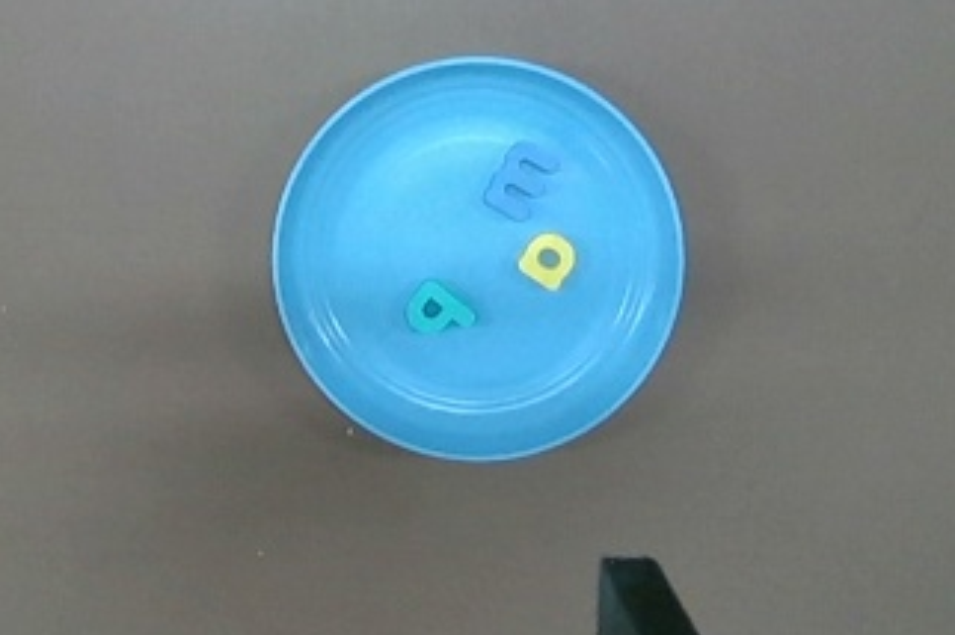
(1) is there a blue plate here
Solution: yes
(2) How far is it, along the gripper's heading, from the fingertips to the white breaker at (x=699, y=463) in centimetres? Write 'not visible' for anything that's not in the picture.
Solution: not visible
